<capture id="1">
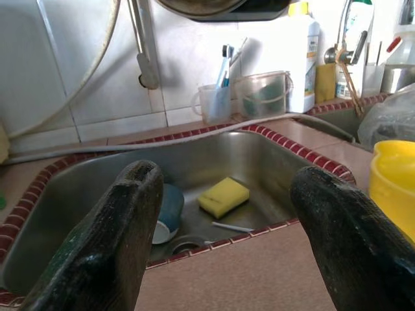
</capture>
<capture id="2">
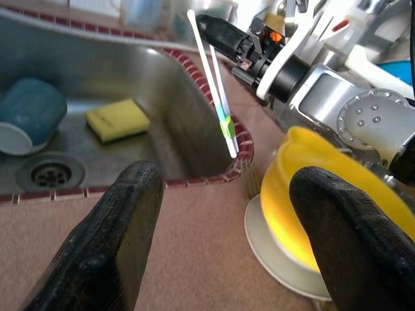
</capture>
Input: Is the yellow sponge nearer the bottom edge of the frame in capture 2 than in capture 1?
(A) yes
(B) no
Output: B
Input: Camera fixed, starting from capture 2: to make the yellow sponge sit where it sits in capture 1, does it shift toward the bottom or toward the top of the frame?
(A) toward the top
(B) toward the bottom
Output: B
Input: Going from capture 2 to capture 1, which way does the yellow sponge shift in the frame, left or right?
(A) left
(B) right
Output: B
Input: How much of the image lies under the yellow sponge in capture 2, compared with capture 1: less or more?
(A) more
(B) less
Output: A
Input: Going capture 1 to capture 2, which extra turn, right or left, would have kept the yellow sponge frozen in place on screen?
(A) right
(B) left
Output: B
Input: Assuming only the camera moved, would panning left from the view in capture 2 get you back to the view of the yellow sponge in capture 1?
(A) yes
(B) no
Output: A
